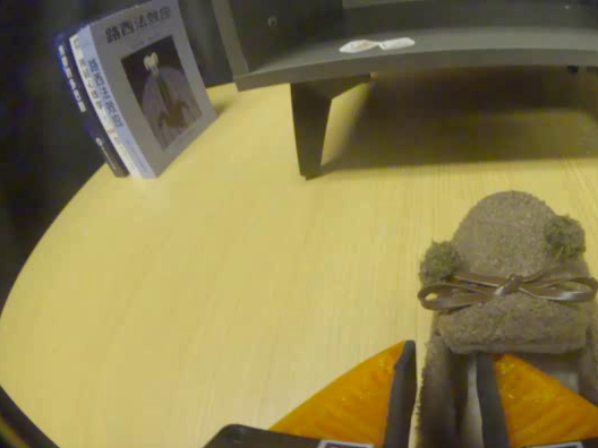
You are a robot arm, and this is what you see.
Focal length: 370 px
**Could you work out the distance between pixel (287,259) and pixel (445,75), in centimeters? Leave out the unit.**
38.8

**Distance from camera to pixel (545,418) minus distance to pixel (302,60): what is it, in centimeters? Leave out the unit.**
-17.9

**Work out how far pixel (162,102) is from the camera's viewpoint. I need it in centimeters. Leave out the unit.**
46.4

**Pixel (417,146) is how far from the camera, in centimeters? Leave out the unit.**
34.9

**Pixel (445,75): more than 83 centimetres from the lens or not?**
nope

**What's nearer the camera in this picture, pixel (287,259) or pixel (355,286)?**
pixel (355,286)

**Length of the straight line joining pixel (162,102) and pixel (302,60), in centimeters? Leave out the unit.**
29.1

